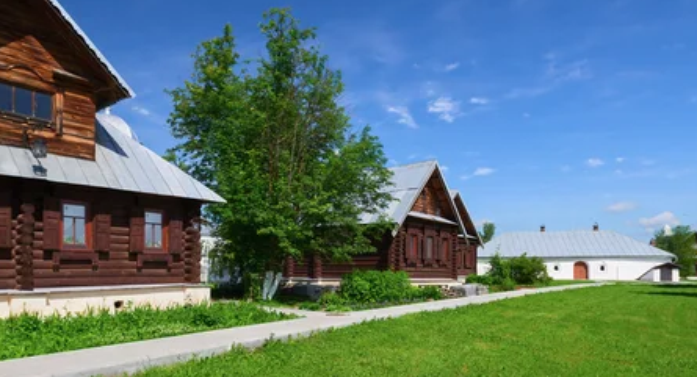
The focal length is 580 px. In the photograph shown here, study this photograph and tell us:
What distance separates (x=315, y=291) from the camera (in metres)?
26.1

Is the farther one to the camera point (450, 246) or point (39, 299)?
point (450, 246)

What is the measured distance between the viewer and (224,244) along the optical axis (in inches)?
914

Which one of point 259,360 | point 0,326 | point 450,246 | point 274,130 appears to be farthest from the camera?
point 450,246

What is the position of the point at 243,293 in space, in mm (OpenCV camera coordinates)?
(-4375, 4362, 23626)

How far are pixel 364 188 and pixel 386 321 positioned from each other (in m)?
7.91

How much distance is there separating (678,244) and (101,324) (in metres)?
77.1

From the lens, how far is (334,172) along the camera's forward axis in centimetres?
2098

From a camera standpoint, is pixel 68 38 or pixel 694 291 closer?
pixel 68 38

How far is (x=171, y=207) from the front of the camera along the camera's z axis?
58.8 ft

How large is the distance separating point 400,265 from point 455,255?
25.0 feet

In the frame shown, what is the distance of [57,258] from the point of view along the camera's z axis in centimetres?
1469

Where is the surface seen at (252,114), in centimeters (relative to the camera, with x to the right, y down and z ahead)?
(-356, -273, 2116)

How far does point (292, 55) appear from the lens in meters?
22.3

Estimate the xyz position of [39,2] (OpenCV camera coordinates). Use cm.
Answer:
(-828, -501, 1484)

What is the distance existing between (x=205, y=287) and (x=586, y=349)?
11357 mm

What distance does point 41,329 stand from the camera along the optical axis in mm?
11863

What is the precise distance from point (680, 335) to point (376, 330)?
7517 millimetres

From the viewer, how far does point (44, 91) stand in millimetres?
15106

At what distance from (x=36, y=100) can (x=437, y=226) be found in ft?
72.2

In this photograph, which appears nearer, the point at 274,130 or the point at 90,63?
the point at 90,63

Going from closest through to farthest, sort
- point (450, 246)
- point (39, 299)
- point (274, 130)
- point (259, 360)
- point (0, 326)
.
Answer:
point (259, 360), point (0, 326), point (39, 299), point (274, 130), point (450, 246)

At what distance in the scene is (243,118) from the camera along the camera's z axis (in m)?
21.3
